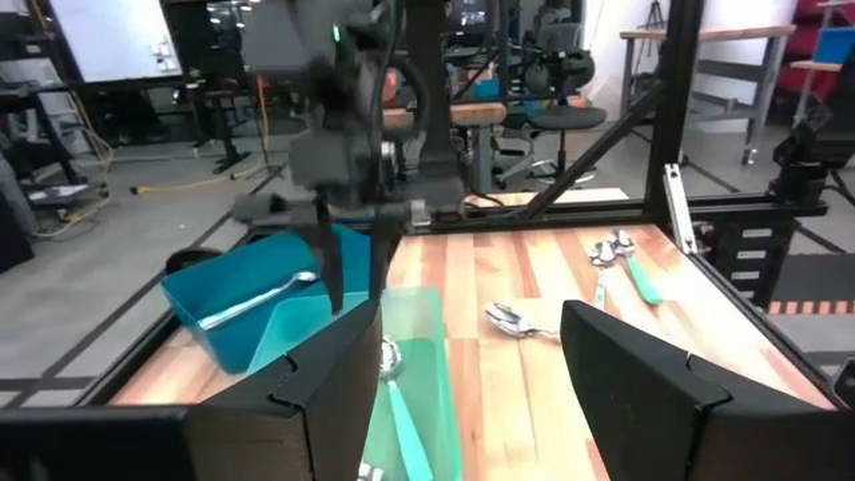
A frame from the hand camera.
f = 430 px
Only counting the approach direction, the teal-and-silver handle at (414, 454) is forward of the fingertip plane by 0.196 m.
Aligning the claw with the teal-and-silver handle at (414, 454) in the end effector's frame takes 0.026 m to the left and 0.247 m down.
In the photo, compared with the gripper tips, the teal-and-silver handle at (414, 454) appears lower.
